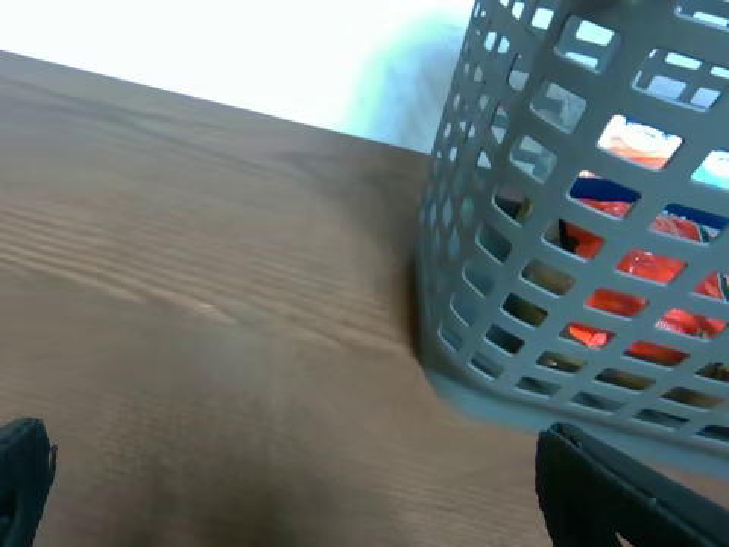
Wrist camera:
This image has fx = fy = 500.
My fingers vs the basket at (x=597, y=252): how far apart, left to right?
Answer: 12.5 centimetres right
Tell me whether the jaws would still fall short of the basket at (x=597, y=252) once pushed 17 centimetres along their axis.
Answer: no
